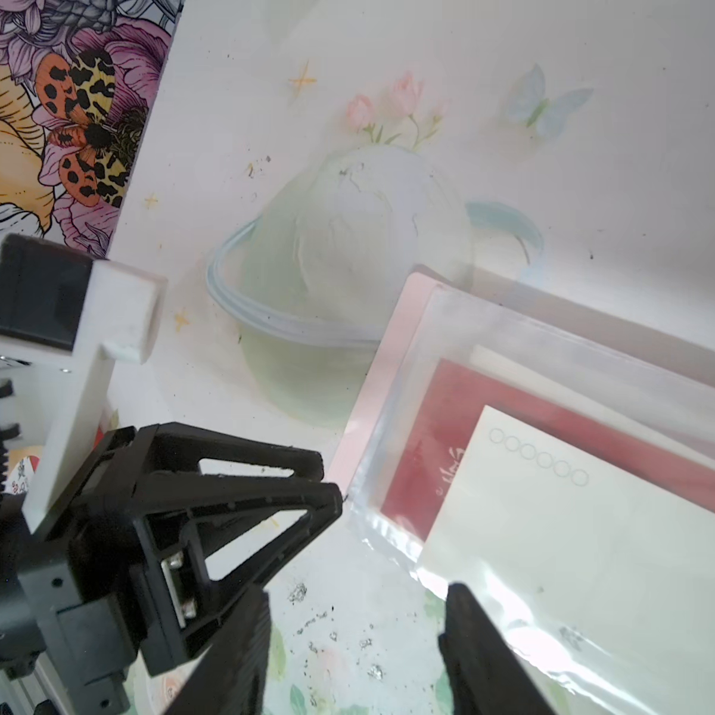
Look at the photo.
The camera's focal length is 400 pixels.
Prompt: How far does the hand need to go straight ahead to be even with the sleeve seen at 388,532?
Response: That'd be 118 mm.

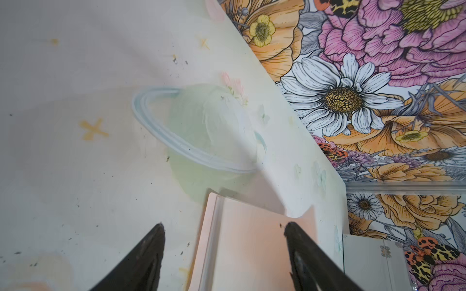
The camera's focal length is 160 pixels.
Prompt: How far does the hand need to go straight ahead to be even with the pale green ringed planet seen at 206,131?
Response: That'd be 169 mm.

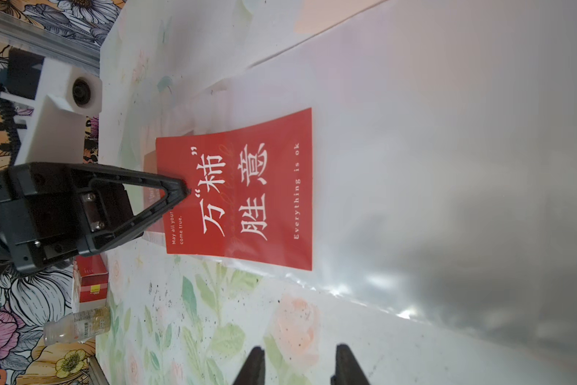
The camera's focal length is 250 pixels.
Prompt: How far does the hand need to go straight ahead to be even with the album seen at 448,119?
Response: That'd be 57 mm.

